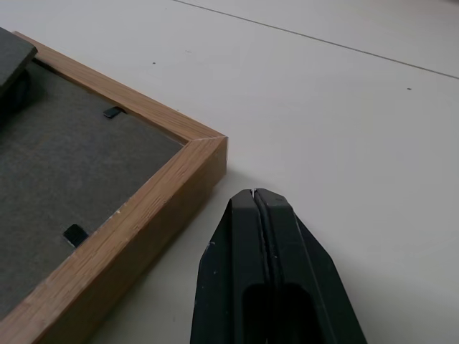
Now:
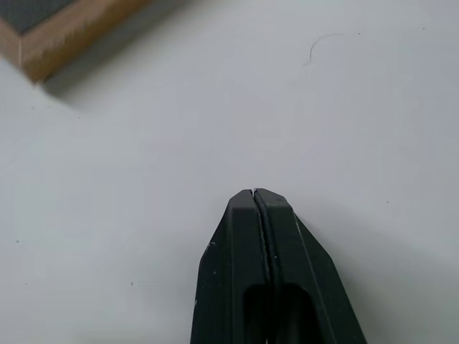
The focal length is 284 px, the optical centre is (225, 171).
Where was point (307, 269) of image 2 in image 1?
on the gripper
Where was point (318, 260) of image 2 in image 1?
on the gripper
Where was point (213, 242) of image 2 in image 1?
on the gripper
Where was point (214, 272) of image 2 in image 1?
on the gripper
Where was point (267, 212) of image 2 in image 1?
on the gripper
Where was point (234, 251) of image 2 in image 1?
on the gripper
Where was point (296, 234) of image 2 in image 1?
on the gripper
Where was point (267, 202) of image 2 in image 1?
on the gripper
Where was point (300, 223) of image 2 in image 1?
on the gripper
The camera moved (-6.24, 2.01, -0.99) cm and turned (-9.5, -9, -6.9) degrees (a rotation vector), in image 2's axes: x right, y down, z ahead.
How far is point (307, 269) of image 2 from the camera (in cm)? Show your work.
Same point in image 1: it moves with the camera, so can't triangulate
Depth ≈ 6.0 cm
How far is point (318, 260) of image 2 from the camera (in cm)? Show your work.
Same point in image 1: it moves with the camera, so can't triangulate
Depth ≈ 6.4 cm
